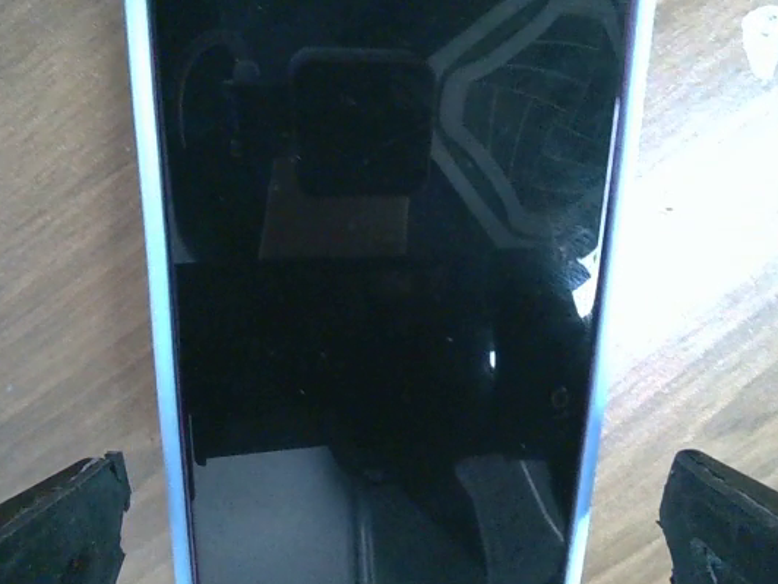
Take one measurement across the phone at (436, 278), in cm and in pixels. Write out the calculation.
Actual span: about 7.6 cm
Opposite edges: (149, 278), (610, 278)
Span in pixels = 610 - 149 = 461 px
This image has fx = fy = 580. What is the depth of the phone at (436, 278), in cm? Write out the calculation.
Distance = focal length * actual span / span in pixels = 580 * 7.6 / 461 = 9.6 cm
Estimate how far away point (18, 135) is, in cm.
9.2
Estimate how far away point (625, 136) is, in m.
0.092
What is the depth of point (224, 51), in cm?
8.3
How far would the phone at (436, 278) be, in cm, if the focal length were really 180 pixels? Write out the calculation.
Distance = focal length * actual span / span in pixels = 180 * 7.6 / 461 = 3.0 cm
